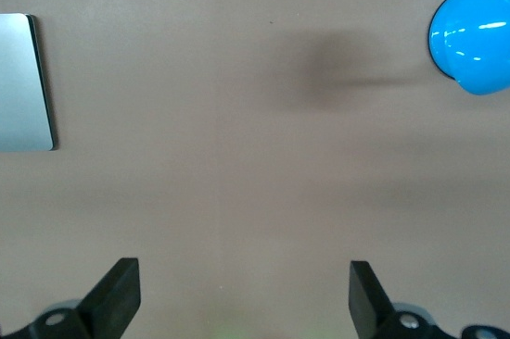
- Along the approach axis, how far is the blue lamp at pixel (498, 30) ahead of the jaws? Tell me briefly.
- Estimated 0.154 m.
- Gripper needs to go left or right to reach the blue lamp at pixel (498, 30)? Tell me briefly.
- Right, as far as I can tell.
- What is the up/down distance the TCP must travel in the tool frame to align with the blue lamp at pixel (498, 30)? Tell me briefly.
- Offset is 0.134 m up.
